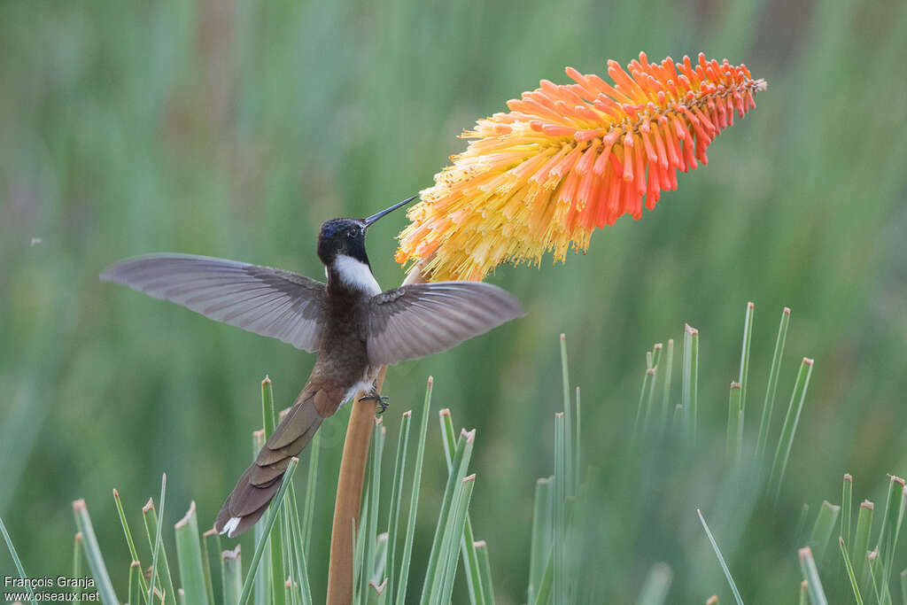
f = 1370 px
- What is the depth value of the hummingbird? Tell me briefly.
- 46.1 centimetres from the camera.
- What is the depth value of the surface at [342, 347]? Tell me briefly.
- 45.4 centimetres from the camera.
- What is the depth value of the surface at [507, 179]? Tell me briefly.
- 40.3 centimetres from the camera.
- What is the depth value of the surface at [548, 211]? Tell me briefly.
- 42.0 centimetres from the camera.
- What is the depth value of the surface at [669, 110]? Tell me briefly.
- 41.8 centimetres from the camera.
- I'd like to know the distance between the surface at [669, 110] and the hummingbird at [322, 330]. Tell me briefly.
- They're about 13.6 centimetres apart.
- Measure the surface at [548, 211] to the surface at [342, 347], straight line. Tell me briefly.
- Roughly 8.6 centimetres in a straight line.
